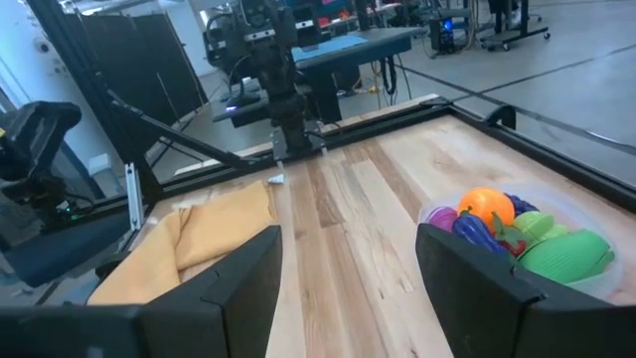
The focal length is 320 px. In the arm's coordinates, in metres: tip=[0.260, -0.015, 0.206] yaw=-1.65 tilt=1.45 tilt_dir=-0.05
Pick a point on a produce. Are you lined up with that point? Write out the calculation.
Produce: pixel (484, 200)
Where the gripper would land if it went straight down: below the picture
Error right in the picture ≈ 0.133 m
Error up in the picture ≈ 0.197 m
Picture right, in the arm's axes = (cos(yaw), sin(yaw)) = (cos(-1.65), sin(-1.65)) = (-0.079, -0.997)
Picture up, in the arm's axes = (-sin(yaw), cos(yaw)) = (0.997, -0.079)
Move = error right × picture right + error up × picture up = 0.133 × (-0.079, -0.997) + 0.197 × (0.997, -0.079) = (0.186, -0.148) m
Target = tip + move = (0.260, -0.015) + (0.186, -0.148) = (0.446, -0.163) m
Length of the move = √(0.186² + (-0.148)²) = 0.238 m
Lined up (within 0.02 m)? 0.238 ≥ 0.02, so no
